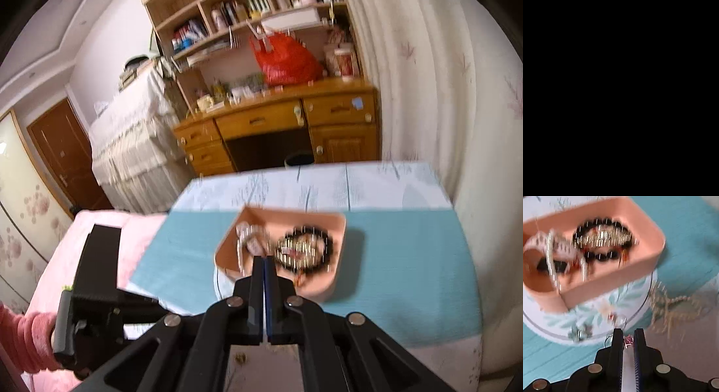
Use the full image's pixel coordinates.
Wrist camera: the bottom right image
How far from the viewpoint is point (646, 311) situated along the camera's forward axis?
0.212 m

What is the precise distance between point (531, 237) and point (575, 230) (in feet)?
0.230

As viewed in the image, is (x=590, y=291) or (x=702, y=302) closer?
(x=590, y=291)

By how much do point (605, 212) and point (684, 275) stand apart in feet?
0.510

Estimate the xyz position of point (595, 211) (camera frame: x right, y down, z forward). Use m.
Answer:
(-0.040, -0.127, 0.251)

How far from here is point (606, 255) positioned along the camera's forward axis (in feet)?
0.761

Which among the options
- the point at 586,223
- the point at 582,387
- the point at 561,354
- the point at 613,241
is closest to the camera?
the point at 582,387

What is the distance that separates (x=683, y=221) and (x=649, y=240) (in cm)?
11.5

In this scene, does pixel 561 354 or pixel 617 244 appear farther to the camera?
pixel 617 244

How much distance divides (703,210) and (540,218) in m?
0.325

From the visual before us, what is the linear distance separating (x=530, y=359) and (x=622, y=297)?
0.134m

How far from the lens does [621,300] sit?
216 mm

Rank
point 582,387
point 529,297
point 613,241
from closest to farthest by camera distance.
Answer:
1. point 582,387
2. point 529,297
3. point 613,241

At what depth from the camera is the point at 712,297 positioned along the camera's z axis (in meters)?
0.228

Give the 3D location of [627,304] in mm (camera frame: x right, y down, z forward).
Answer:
(8, 12, 215)

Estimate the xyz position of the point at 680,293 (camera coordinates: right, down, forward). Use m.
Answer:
(0.079, 0.000, 0.227)

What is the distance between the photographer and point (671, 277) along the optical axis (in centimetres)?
23.7

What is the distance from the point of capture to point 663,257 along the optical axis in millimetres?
253

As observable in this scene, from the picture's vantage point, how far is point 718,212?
1.101ft

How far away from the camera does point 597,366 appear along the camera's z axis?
0.258ft

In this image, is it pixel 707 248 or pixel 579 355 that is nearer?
pixel 579 355

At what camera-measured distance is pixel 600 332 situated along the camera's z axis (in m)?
0.196

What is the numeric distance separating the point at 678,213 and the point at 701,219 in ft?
0.159
